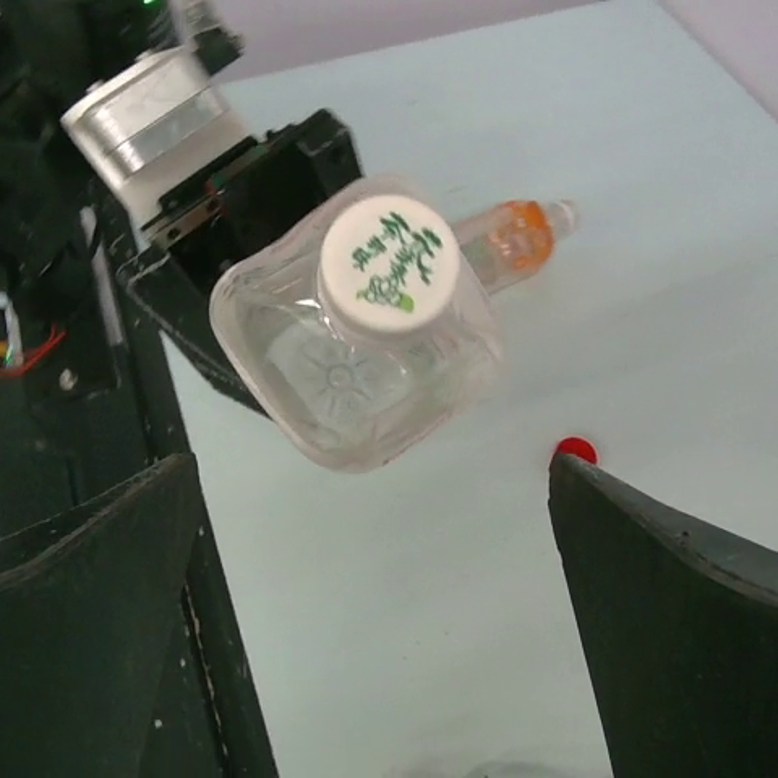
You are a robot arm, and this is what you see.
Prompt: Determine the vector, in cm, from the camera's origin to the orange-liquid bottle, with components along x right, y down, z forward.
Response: (11.2, -12.9, 54.2)

